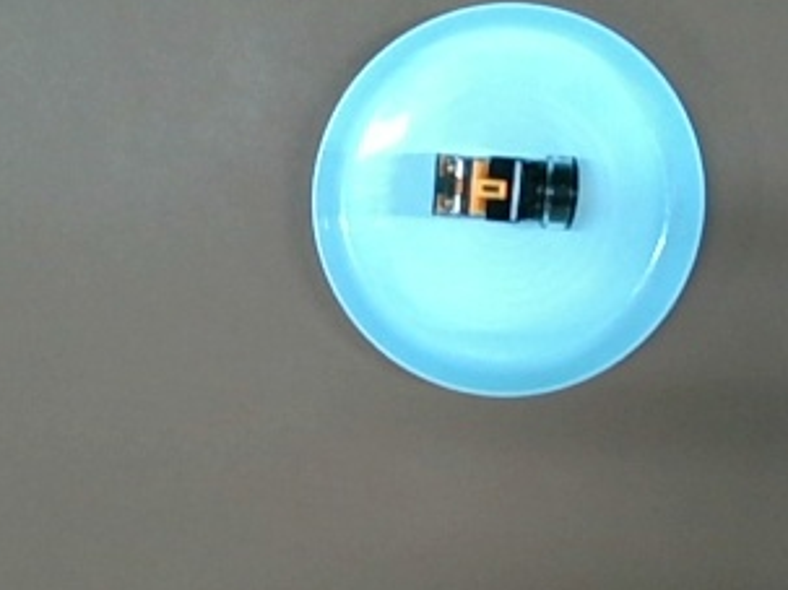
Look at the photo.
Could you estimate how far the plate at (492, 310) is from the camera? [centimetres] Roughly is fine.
50 cm.
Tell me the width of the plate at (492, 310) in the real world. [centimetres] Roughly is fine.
Something like 19 cm.
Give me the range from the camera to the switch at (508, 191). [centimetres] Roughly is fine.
Looks like 46 cm.
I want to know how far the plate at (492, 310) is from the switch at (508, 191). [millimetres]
They're about 67 mm apart.
